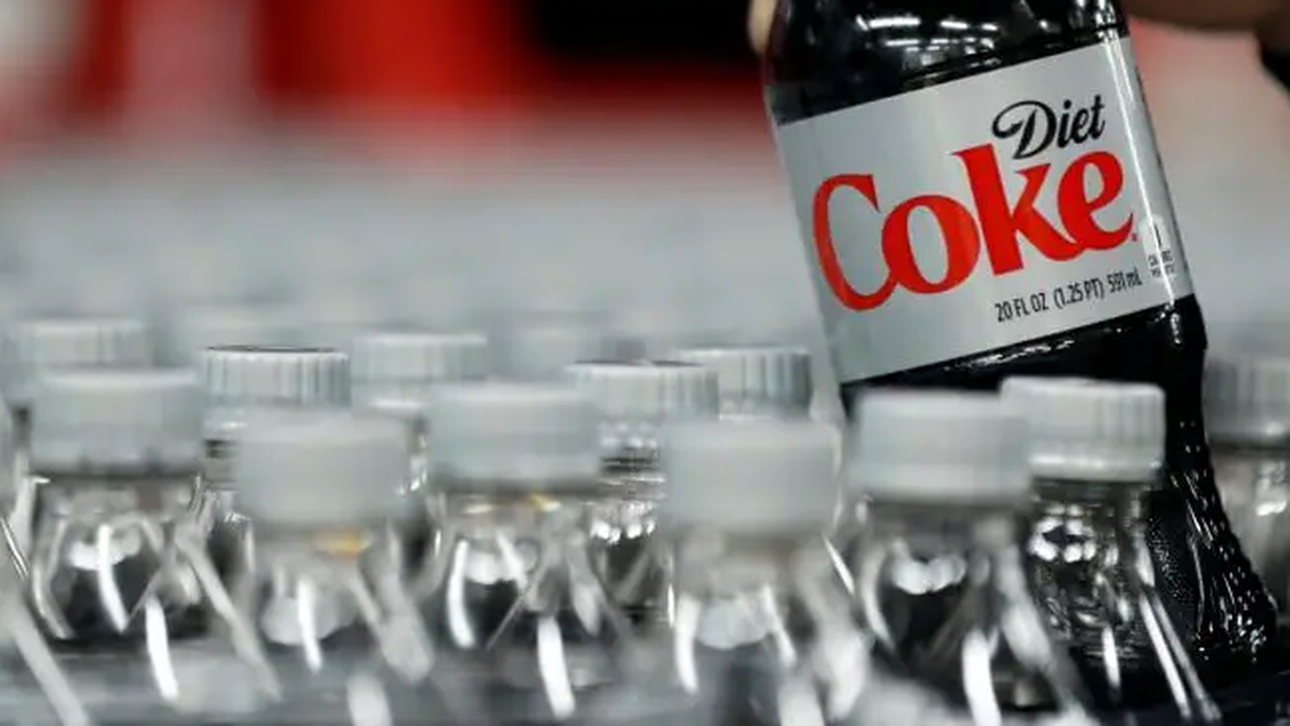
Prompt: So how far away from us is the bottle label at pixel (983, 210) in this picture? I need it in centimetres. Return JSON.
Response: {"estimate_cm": 70.8}

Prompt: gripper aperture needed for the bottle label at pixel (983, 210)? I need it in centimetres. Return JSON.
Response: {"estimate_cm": 6.9}

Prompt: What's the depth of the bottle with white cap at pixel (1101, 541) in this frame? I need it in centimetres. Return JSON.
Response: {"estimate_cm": 67.9}

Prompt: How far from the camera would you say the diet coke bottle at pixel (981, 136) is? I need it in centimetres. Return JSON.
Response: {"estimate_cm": 70.9}

